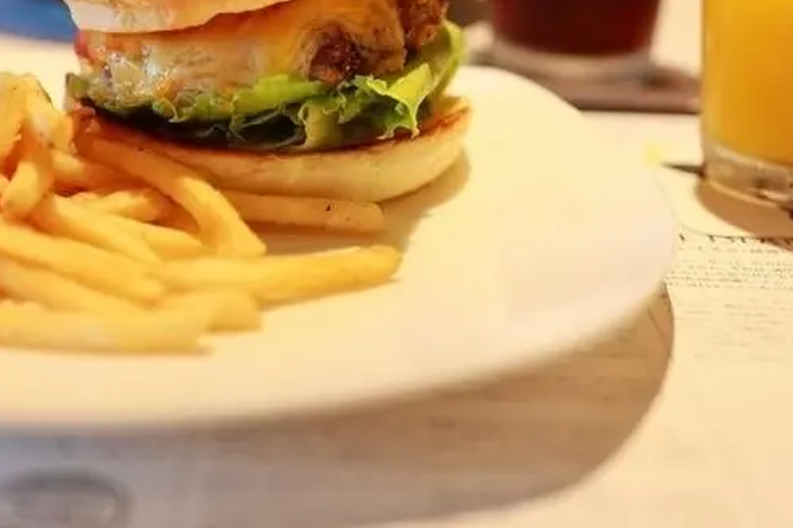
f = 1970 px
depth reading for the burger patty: 51.1 centimeters
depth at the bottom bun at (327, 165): 51.3 centimeters
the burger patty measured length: 9.6 centimeters
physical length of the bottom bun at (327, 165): 9.4 centimeters
